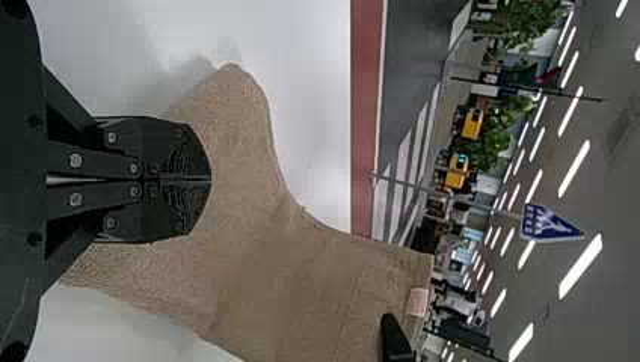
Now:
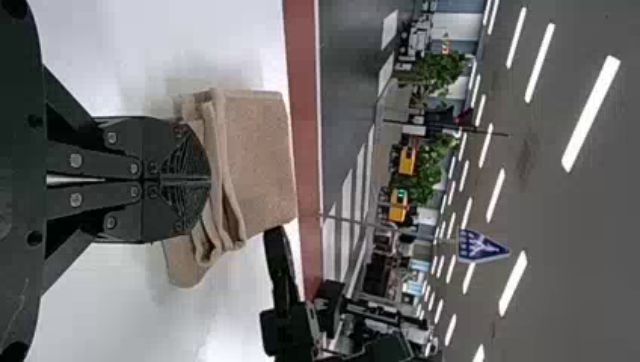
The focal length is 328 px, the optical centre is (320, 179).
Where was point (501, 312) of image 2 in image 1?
[561, 295]
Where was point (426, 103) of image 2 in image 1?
[502, 60]
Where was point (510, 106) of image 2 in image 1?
[611, 66]
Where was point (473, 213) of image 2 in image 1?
[542, 186]
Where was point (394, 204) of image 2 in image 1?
[453, 169]
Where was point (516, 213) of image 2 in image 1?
[597, 191]
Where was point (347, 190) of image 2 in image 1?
[404, 151]
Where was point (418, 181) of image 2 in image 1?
[483, 147]
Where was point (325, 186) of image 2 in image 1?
[381, 145]
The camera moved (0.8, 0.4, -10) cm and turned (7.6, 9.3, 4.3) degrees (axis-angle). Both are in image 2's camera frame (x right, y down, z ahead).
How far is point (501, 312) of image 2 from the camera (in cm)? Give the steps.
In image 1: (561, 295)
Lens distortion: small
Corrected for the turn = (561, 295) rotated by (-7.6, -9.3, -4.3) degrees = (506, 316)
Parallax in x = 506 - 501 = 5 px, too small to triangulate
Depth by eye ≈ 523.7 cm
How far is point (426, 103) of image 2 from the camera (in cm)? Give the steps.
In image 1: (502, 60)
Lens distortion: small
Corrected for the turn = (502, 60) rotated by (-7.6, -9.3, -4.3) degrees = (426, 104)
Parallax in y = 104 - 103 = 1 px, too small to triangulate
Depth by eye ≈ 1077.7 cm
